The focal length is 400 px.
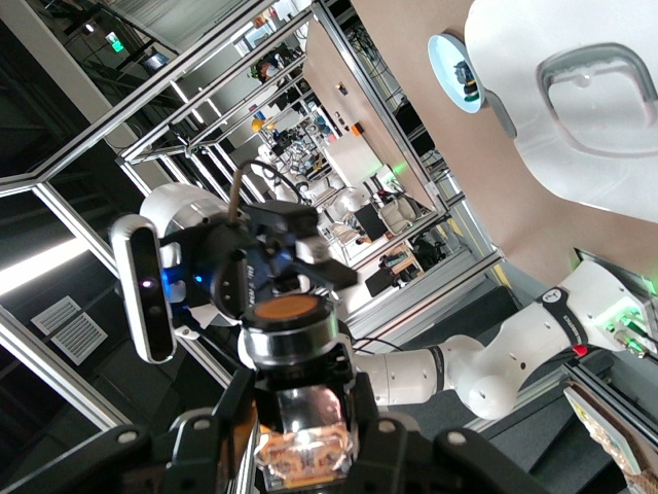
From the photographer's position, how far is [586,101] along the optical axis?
31.8 centimetres

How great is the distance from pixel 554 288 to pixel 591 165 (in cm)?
56.6

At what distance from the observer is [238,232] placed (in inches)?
11.78

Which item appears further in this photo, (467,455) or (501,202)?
(501,202)

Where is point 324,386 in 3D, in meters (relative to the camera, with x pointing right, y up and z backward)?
(-0.002, -0.047, -0.136)

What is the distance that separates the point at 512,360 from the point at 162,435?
0.818 metres

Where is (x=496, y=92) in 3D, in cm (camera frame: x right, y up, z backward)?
(18.1, 17.2, -43.5)

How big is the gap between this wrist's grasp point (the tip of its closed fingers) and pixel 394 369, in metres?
0.721

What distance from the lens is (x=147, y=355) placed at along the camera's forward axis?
287 millimetres

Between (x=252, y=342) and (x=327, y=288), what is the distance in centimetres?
11.6

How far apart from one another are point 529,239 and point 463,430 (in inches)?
44.54

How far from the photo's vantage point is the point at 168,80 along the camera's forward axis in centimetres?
121.5

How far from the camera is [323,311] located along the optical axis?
142 millimetres

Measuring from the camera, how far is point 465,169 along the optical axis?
124.8cm

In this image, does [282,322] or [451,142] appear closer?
[282,322]

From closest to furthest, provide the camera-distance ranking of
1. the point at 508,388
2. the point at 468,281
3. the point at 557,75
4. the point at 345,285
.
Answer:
the point at 345,285 < the point at 557,75 < the point at 508,388 < the point at 468,281

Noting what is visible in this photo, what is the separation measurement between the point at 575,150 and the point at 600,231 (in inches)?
18.15

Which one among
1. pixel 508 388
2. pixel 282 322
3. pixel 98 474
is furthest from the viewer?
pixel 508 388

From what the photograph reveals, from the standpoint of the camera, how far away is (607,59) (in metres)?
0.273

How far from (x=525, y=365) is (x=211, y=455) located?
2.765 ft

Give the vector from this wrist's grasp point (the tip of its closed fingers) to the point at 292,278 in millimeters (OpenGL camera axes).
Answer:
(-17, 39, -118)

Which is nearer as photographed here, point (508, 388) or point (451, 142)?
point (508, 388)

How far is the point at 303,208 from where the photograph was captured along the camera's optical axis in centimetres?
28.6

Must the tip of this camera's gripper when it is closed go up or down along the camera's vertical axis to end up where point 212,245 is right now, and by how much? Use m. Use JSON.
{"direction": "up", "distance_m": 0.062}

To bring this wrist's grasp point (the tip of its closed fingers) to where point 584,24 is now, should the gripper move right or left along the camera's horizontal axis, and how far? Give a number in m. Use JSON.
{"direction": "right", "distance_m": 0.186}

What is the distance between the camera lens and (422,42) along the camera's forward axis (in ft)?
3.071

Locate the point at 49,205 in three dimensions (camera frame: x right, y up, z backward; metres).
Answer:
(-0.912, 0.140, -1.276)
